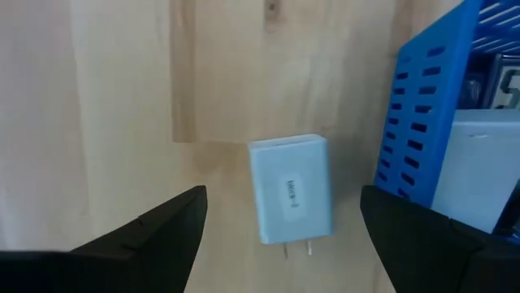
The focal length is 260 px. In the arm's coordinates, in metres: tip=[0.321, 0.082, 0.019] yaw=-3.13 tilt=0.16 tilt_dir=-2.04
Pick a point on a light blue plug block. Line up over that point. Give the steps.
Light blue plug block: at (290, 198)
Spot straight below the gripper: (282, 185)
Gap right in the image ≈ 0.004 m
Gap up in the image ≈ -0.006 m
Image right, in the arm's axes = (cos(yaw), sin(yaw)) = (cos(-3.13), sin(-3.13)) = (-1.000, -0.012)
Image up, in the arm's axes = (-sin(yaw), cos(yaw)) = (0.012, -1.000)
Move = gap right × image right + gap up × image up = 0.004 × (-1.000, -0.012) + (-0.006) × (0.012, -1.000) = (-0.004, 0.006) m
Target = tip + move = (0.321, 0.082) + (-0.004, 0.006) = (0.317, 0.088) m
Distance to move = √((-0.004)² + 0.006²) = 0.007 m
Lined up to begin with (within 0.02 m)? 0.007 < 0.02, so yes
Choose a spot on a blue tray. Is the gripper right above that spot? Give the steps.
Blue tray: at (422, 122)
Spot straight below the gripper: (282, 185)
Gap right in the image ≈ 0.047 m
Gap up in the image ≈ 0.030 m
Image right, in the arm's axes = (cos(yaw), sin(yaw)) = (cos(-3.13), sin(-3.13)) = (-1.000, -0.012)
Image up, in the arm's axes = (-sin(yaw), cos(yaw)) = (0.012, -1.000)
Move = gap right × image right + gap up × image up = 0.047 × (-1.000, -0.012) + 0.030 × (0.012, -1.000) = (-0.047, -0.031) m
Target = tip + move = (0.321, 0.082) + (-0.047, -0.031) = (0.274, 0.051) m
Distance to move = √((-0.047)² + (-0.031)²) = 0.056 m
Lined up (within 0.02 m)? 0.056 ≥ 0.02, so no
